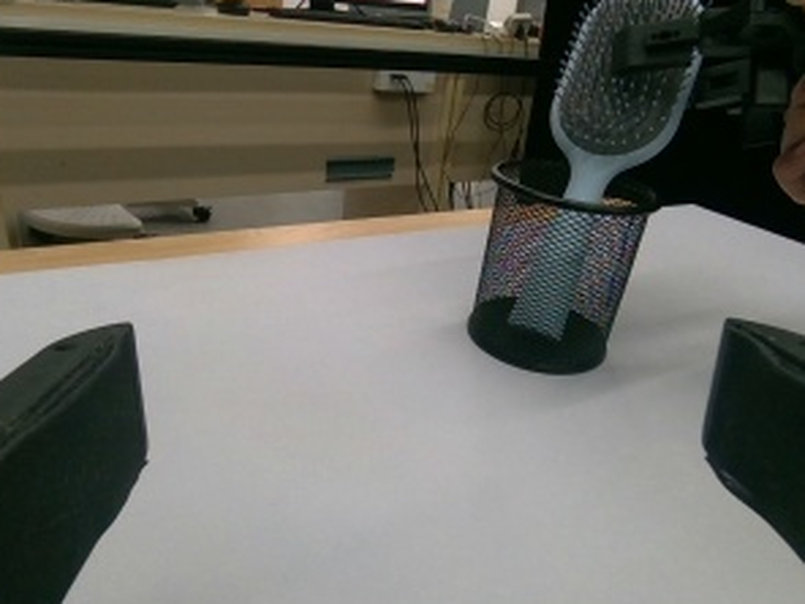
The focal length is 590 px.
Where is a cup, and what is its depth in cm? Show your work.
Position in the image: (564, 243)
Edge pixels: (484, 250), (624, 285)
Span in the image = √((624 − 484)² + (285 − 250)²) = 144 px
Real span ≈ 7.5 cm
Depth = focal length × real span ÷ span in the image = 590 × 7.5 ÷ 144 = 30.7 cm
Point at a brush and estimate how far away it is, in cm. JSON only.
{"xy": [615, 110], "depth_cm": 32.2}
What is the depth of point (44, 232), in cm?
184.9
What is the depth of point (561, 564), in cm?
21.0
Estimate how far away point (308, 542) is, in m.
0.210
